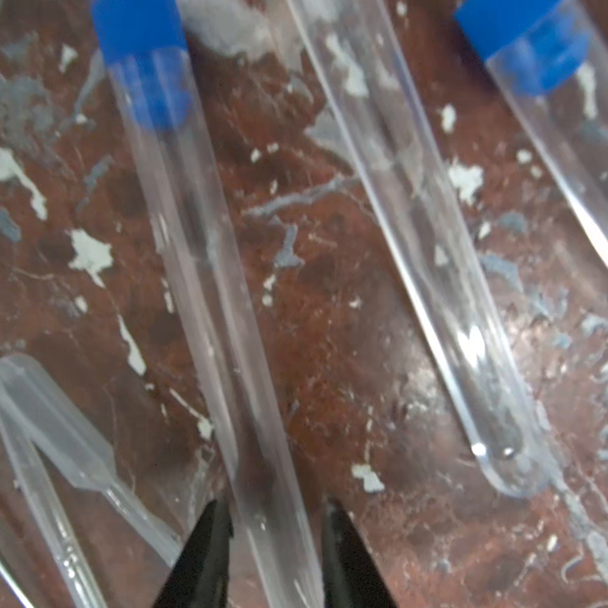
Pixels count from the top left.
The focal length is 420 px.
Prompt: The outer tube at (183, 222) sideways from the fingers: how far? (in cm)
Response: Left by 2 cm

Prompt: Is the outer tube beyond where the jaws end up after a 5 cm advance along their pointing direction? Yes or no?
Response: No

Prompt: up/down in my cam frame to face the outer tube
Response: Up

